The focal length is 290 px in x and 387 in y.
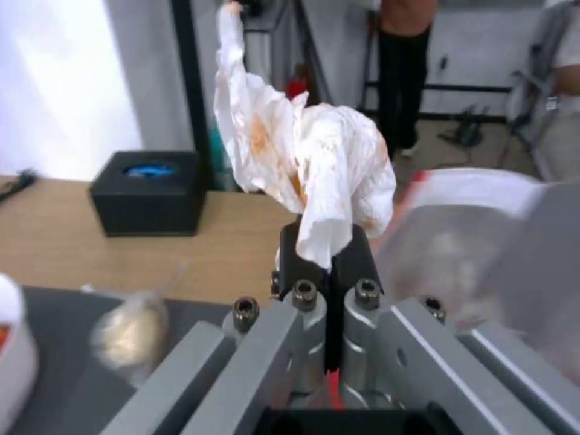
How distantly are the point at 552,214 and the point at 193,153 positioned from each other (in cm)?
61.5

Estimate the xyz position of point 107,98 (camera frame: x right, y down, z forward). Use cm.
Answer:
(-40.7, -20.1, 65.6)

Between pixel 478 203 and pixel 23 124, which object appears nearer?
pixel 478 203

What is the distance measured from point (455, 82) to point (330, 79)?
1229 millimetres

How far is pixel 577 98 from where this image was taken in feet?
4.822

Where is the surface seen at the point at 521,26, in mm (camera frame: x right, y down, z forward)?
(2072, -1273, 2571)

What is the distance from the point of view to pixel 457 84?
9.362 ft

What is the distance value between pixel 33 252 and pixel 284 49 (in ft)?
5.968

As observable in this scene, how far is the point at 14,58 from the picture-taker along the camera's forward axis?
0.639 m

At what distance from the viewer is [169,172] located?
61.6 centimetres

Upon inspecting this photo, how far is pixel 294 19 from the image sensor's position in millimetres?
2383

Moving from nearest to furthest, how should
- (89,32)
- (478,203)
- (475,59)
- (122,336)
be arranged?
(478,203) < (122,336) < (89,32) < (475,59)

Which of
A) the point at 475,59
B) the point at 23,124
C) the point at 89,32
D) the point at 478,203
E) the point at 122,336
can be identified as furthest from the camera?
the point at 475,59

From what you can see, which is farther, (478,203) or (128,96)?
(128,96)

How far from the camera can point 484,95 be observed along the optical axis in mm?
2762

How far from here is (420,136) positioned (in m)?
2.560

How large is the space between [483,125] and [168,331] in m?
3.081

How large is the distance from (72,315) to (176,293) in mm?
171

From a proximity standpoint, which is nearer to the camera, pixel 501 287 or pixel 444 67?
pixel 501 287

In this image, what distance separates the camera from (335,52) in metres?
2.719

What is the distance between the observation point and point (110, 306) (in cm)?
50.9

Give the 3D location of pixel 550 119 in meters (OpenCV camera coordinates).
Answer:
(1.466, -0.411, 1.620)

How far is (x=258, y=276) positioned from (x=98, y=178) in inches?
14.39
